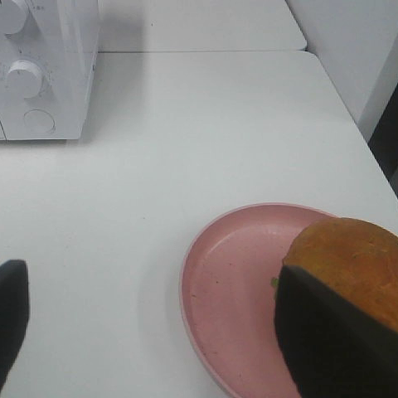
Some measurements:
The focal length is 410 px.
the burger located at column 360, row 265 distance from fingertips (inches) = 8.4
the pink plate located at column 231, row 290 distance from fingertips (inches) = 11.2
